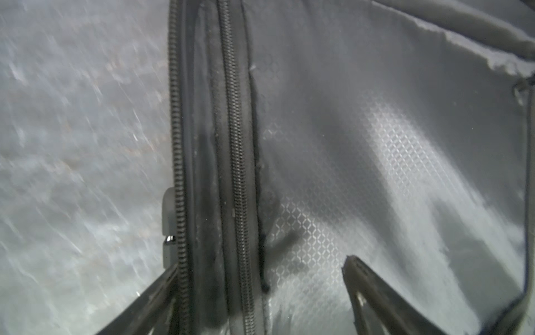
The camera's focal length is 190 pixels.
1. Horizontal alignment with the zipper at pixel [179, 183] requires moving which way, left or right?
left
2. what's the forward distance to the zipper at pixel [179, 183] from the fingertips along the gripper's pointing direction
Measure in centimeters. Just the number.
1.6
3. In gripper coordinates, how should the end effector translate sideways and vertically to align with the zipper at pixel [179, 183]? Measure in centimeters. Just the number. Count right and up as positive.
(-4.2, 4.1)
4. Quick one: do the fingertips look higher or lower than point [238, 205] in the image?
lower
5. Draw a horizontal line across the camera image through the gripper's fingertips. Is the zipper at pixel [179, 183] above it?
yes
